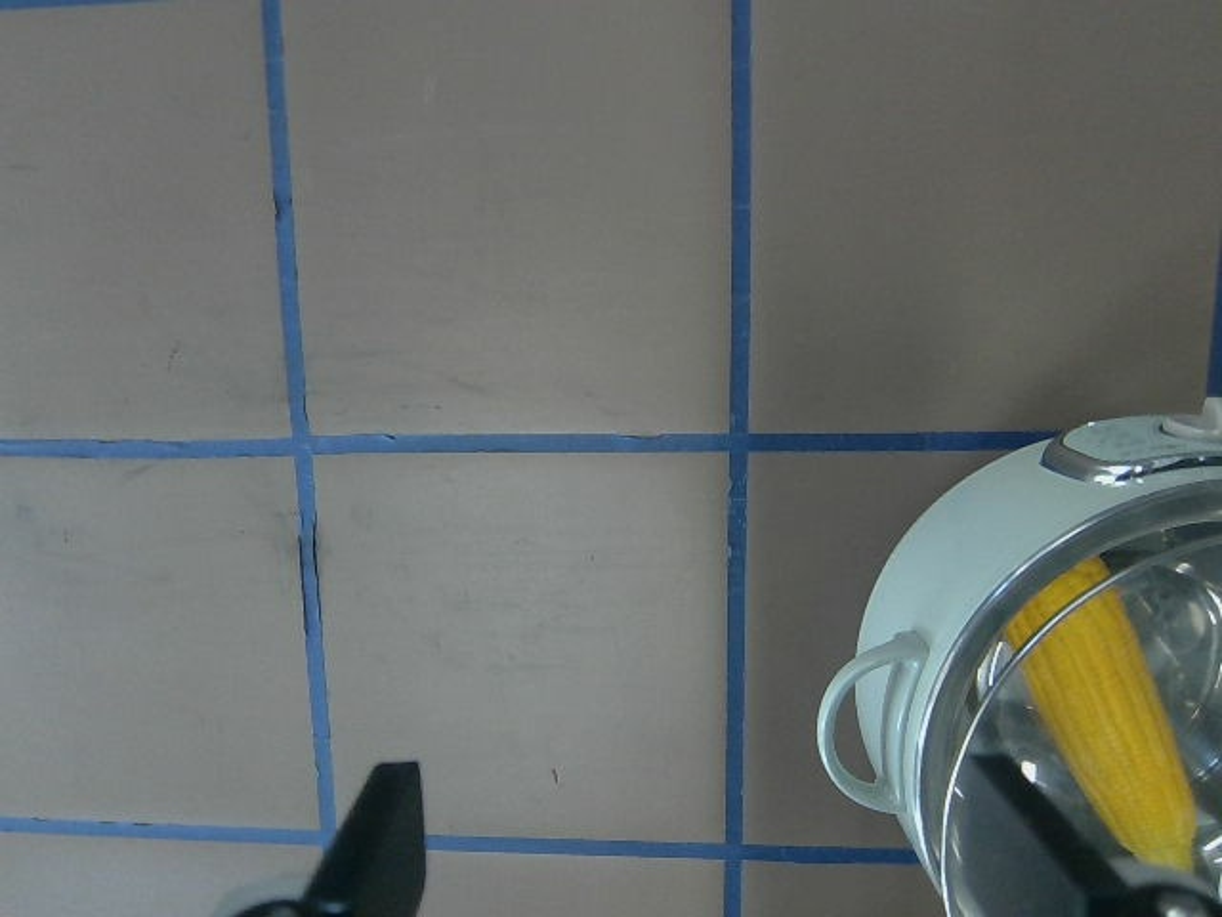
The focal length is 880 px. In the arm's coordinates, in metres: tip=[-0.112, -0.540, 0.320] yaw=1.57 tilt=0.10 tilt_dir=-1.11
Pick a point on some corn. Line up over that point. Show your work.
Corn: at (1089, 677)
Where the gripper would land: (692, 480)
Offset right in the picture ≈ 0.169 m
Offset up in the picture ≈ -0.069 m
Picture right, in the arm's axes = (cos(yaw), sin(yaw)) = (cos(1.57), sin(1.57)) = (0.001, 1.000)
Picture up, in the arm's axes = (-sin(yaw), cos(yaw)) = (-1.000, 0.001)
Move = offset right * picture right + offset up * picture up = 0.169 * (0.001, 1.000) + (-0.069) * (-1.000, 0.001) = (0.069, 0.169) m
Goal = tip + move = (-0.112, -0.540) + (0.069, 0.169) = (-0.043, -0.371) m
Distance to move = sqrt(0.069^2 + 0.169^2) = 0.183 m
Lined up before moving (within 0.02 m)? 0.183 >= 0.02, so no
